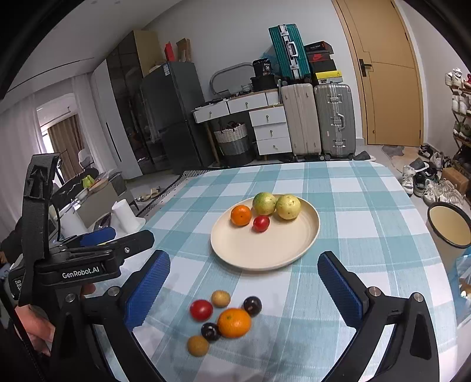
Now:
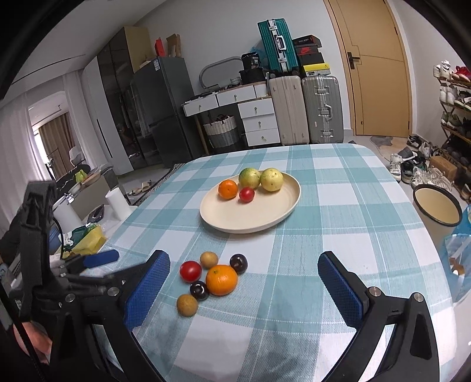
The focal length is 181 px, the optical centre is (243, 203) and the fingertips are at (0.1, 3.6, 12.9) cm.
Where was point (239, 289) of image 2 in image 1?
[252, 331]
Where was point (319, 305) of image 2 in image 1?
[332, 350]
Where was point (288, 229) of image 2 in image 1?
[305, 266]
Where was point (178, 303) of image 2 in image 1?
[189, 344]
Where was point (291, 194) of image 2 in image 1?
[309, 225]
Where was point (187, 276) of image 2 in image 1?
[197, 315]
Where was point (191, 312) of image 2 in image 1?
[202, 353]
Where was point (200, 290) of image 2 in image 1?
[212, 333]
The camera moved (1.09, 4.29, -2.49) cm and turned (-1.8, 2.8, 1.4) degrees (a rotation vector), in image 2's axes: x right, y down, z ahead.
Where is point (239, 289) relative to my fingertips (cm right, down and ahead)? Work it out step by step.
Match in image 1: (252, 331)
Lens distortion: too large to triangulate
Estimated depth ≈ 21.3 cm
Right of the camera ≈ -0.5 cm
Down from the camera ≈ 11.1 cm
Offset = (right, down, depth) - fingertips = (-0.5, 11.1, 21.3) - (0.1, 3.6, 12.9) = (-0.6, 7.5, 8.4) cm
If I closed now, would that point be between the fingertips? no
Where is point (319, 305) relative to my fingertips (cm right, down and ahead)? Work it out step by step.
Match in image 1: (332, 350)
Lens distortion: too large to triangulate
Estimated depth ≈ 16.8 cm
Right of the camera ≈ 8.6 cm
Down from the camera ≈ 11.6 cm
Offset = (right, down, depth) - fingertips = (8.6, 11.6, 16.8) - (0.1, 3.6, 12.9) = (8.5, 8.0, 3.9) cm
If I closed now, would that point be between the fingertips? no
